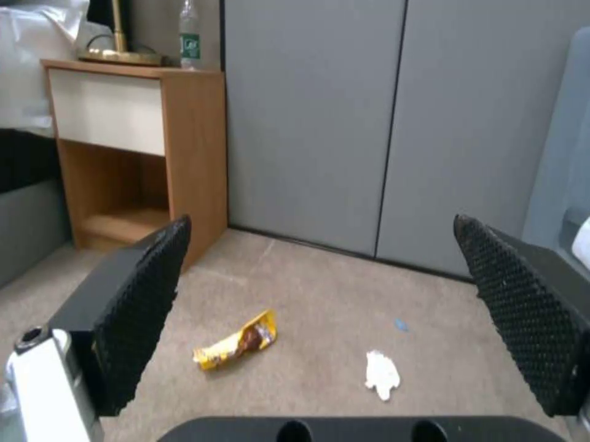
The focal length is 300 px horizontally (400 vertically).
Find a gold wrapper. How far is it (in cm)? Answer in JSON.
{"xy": [257, 335], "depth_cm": 68.1}
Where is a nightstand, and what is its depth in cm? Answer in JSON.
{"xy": [140, 131], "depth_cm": 79.5}
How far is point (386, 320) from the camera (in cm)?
79.0
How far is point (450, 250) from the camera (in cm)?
94.4
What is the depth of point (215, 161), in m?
1.031
